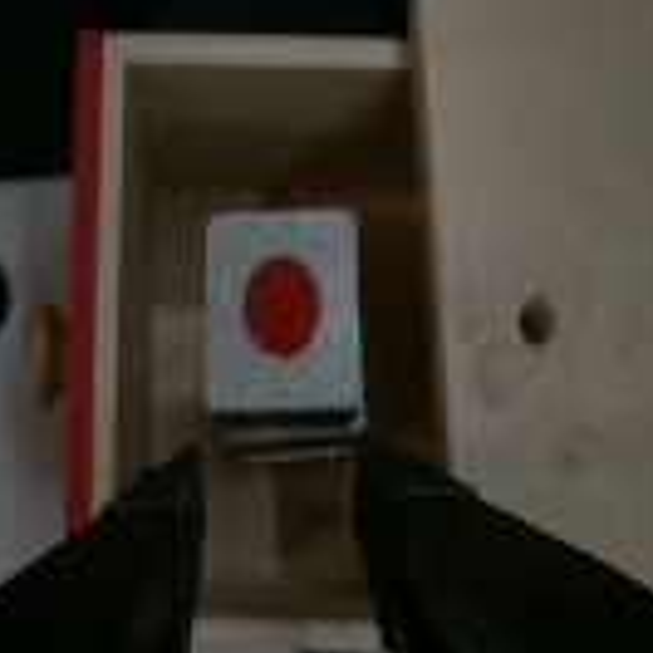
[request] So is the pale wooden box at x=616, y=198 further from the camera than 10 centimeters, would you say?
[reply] Yes.
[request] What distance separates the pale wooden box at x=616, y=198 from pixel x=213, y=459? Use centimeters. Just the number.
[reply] 14.7
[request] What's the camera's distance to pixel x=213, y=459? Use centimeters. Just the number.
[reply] 27.6
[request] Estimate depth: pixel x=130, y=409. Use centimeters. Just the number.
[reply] 21.7
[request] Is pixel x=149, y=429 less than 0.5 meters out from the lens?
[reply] Yes.
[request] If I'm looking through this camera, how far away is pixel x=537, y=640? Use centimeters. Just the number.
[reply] 8.1
